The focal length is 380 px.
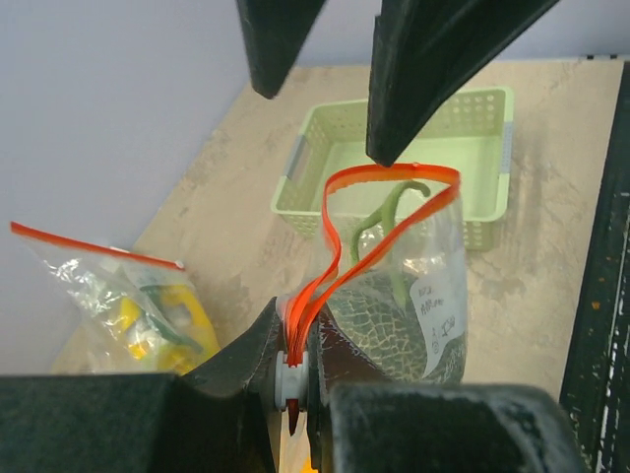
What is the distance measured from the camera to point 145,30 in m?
0.67

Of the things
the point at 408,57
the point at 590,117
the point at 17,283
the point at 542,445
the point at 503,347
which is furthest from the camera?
the point at 17,283

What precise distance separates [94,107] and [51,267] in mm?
352

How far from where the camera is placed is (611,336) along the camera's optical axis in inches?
15.07

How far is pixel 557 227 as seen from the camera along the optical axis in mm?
460

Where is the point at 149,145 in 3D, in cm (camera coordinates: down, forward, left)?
(-17.9, 72.2, 32.4)

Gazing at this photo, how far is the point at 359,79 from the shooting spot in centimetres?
74.2

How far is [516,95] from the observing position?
586mm

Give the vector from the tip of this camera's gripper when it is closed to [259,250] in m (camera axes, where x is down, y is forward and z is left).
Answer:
(-0.008, 0.457, 0.087)

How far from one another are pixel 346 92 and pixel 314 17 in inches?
23.66

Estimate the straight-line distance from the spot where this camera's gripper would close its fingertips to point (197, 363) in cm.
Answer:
33.0

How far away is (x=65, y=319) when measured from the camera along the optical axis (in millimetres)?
655

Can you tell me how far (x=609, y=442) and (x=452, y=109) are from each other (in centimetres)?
42.3

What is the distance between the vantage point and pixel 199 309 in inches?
20.31

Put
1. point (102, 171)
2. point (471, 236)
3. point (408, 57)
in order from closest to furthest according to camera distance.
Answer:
point (408, 57) < point (471, 236) < point (102, 171)

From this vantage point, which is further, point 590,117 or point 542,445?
point 590,117

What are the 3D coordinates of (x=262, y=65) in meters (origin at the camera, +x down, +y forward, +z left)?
(-0.075, 0.164, 0.025)

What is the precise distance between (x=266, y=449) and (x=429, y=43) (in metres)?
0.11

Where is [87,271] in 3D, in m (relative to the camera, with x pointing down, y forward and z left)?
(0.034, 0.406, 0.250)

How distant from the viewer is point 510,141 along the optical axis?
444 mm

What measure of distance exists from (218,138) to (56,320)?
45.2 centimetres

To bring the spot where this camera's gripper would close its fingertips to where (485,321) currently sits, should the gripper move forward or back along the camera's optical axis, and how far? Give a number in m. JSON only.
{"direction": "forward", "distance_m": 0.284}

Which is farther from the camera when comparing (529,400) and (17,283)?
(17,283)

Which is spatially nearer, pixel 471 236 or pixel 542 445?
pixel 542 445

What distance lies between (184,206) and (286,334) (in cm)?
67.1

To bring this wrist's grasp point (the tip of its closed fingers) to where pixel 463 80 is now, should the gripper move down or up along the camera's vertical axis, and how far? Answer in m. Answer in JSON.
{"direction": "up", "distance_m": 0.079}

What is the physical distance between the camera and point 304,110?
75.1 centimetres
